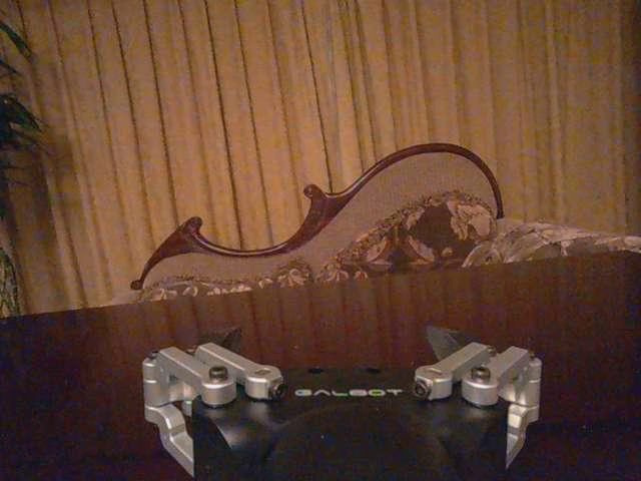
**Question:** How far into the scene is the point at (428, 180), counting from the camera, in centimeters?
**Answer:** The depth is 165.2 cm.

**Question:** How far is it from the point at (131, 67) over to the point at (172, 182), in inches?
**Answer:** approx 27.1 in

